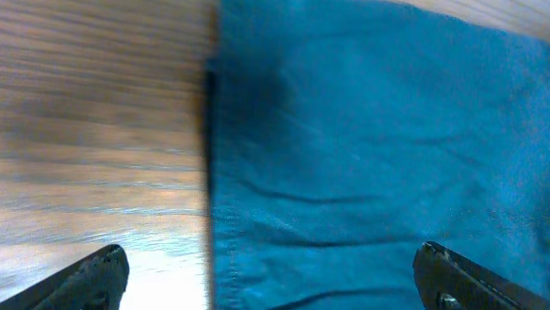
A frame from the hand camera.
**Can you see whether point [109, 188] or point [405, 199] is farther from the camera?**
point [405, 199]

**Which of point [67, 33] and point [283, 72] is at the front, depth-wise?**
point [67, 33]

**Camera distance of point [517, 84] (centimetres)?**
34cm

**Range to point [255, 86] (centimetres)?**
20cm

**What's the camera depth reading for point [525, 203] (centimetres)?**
33cm

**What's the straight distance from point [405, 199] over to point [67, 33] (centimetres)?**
26cm

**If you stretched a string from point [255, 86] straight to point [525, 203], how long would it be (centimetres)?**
33cm

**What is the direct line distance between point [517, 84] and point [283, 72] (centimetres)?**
30cm

